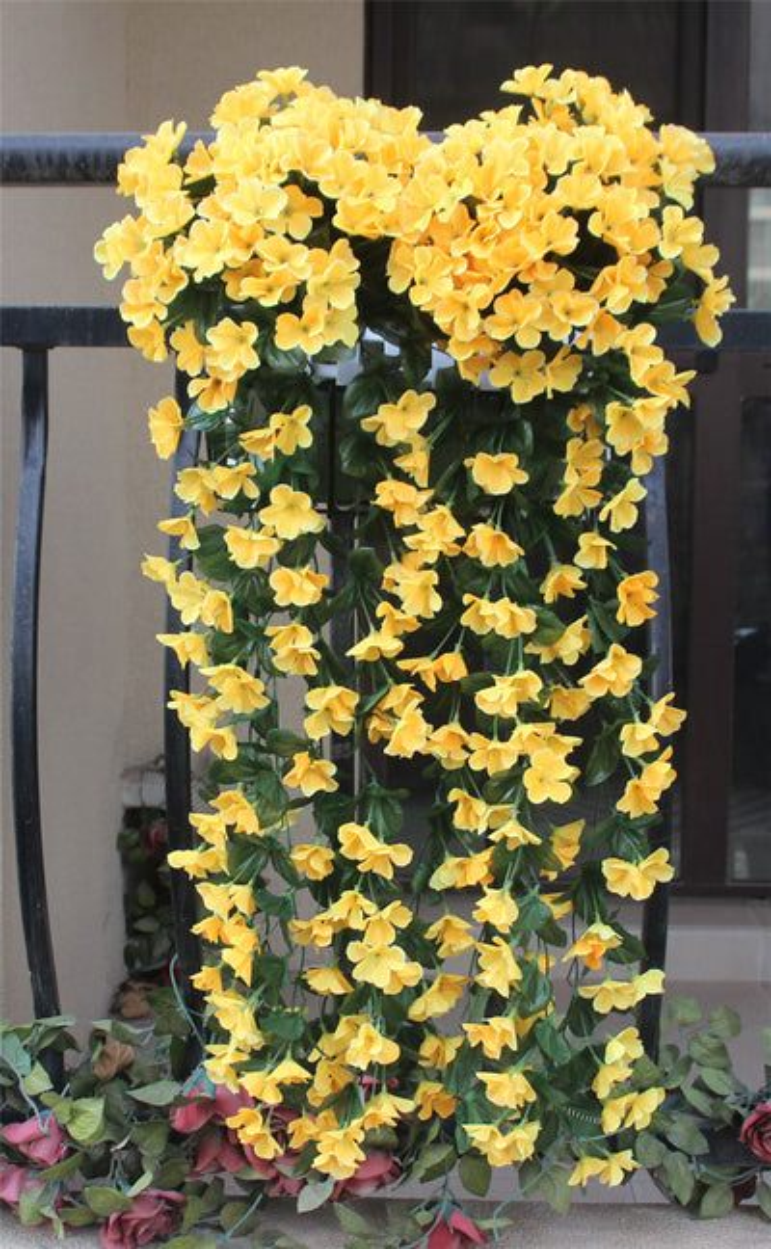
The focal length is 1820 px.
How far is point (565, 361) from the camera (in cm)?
126.0
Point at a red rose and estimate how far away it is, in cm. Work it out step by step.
Pixel: (143, 1221)
Opposite edges: (103, 1242), (186, 1197)
Apparent size = √((186 − 103)² + (1242 − 1197)²) = 94 px
Real size ≈ 7.2 cm
Depth = focal length × real size ÷ apparent size = 1820 × 7.2 ÷ 94 = 139.4 cm
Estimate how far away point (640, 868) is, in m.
1.31
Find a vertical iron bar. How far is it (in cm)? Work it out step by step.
Pixel: (29, 683)
Opposite edges: (29, 353), (35, 1012)
Apparent size = √((35 − 29)² + (1012 − 353)²) = 659 px
Real size ≈ 52.9 cm
Depth = focal length × real size ÷ apparent size = 1820 × 52.9 ÷ 659 = 146.1 cm
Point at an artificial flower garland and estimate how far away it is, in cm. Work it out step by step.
Pixel: (428, 598)
Opposite edges: (413, 112), (428, 1176)
Apparent size = √((428 − 413)² + (1176 − 112)²) = 1064 px
Real size ≈ 75.9 cm
Depth = focal length × real size ÷ apparent size = 1820 × 75.9 ÷ 1064 = 129.8 cm
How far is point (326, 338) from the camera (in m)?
1.24
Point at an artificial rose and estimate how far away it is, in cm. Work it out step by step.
Pixel: (209, 1109)
Opposite edges: (172, 1122), (247, 1093)
Apparent size = √((247 − 172)² + (1122 − 1093)²) = 80 px
Real size ≈ 6.3 cm
Depth = focal length × real size ÷ apparent size = 1820 × 6.3 ÷ 80 = 143.3 cm
